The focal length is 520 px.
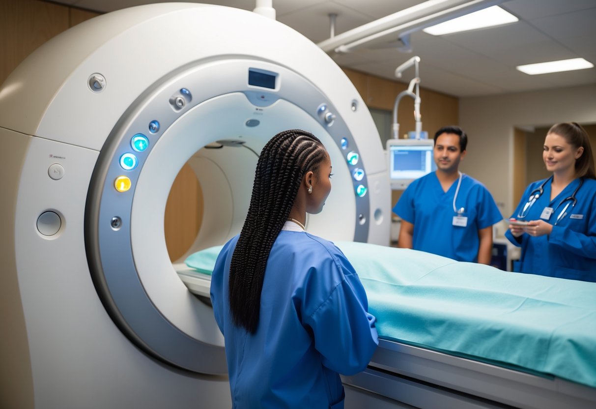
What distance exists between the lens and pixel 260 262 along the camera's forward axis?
1028 millimetres

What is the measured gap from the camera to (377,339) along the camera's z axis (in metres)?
1.05

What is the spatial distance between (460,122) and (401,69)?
360cm

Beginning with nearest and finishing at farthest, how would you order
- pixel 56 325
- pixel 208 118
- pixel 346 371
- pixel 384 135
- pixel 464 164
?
pixel 346 371, pixel 56 325, pixel 208 118, pixel 384 135, pixel 464 164

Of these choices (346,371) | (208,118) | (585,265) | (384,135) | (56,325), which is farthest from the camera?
(384,135)

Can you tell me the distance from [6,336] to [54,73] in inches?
26.6

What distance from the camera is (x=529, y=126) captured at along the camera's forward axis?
5711 mm

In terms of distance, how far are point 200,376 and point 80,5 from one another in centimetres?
216

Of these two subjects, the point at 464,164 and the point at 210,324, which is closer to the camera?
the point at 210,324

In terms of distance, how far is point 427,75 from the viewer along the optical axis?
4.57m

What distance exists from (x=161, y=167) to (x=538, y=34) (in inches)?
113

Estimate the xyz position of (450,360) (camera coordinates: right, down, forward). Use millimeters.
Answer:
(287, 293, 974)

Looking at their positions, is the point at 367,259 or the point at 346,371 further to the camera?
the point at 367,259

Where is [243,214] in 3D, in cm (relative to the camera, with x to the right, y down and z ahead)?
(-22, 4, 211)

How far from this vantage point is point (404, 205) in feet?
7.89

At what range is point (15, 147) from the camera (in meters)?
1.24

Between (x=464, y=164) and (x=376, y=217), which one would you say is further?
(x=464, y=164)

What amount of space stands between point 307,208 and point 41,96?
72 cm

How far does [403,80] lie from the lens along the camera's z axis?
4.76 metres

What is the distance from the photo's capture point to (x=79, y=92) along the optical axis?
1278 millimetres

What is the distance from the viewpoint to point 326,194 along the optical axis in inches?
43.9

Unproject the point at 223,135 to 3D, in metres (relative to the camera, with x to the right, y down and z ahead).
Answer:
(-0.24, -0.22, 1.66)

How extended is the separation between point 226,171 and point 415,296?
1164 millimetres
